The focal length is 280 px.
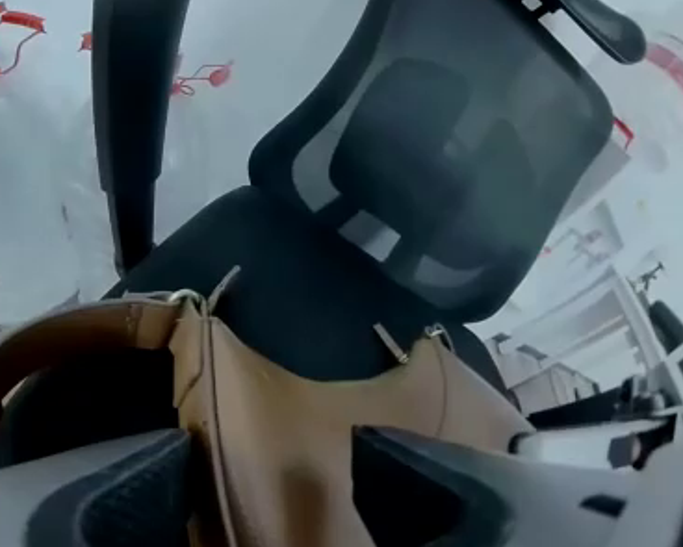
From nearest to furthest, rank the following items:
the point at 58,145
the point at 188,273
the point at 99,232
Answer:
the point at 188,273, the point at 58,145, the point at 99,232

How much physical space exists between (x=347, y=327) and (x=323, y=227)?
0.677 feet

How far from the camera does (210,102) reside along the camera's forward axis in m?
0.363

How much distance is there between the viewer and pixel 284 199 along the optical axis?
413mm

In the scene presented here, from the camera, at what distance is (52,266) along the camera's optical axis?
346 millimetres

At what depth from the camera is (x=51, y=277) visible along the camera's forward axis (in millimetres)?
352

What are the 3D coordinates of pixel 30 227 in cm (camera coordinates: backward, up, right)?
(-26.9, 8.5, -48.1)

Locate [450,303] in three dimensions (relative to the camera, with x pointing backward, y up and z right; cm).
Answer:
(-51.8, -5.3, 20.1)

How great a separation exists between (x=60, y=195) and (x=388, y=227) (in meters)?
0.534

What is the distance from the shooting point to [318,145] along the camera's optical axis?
1.237 ft

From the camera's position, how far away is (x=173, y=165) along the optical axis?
0.347 meters

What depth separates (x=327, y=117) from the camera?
357mm

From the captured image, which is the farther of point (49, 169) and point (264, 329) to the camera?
point (49, 169)

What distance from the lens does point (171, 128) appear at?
12.75 inches

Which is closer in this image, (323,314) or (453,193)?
(323,314)

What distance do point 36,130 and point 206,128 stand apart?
24.9 cm

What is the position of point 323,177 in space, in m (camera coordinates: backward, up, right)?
(-0.406, 0.143, -0.023)

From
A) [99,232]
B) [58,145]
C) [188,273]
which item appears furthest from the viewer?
[99,232]

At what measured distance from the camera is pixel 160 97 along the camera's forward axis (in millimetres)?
120

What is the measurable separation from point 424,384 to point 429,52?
1.458ft

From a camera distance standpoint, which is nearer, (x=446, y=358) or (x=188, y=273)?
(x=188, y=273)

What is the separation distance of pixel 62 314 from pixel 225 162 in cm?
39.6

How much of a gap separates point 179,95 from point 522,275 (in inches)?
24.31
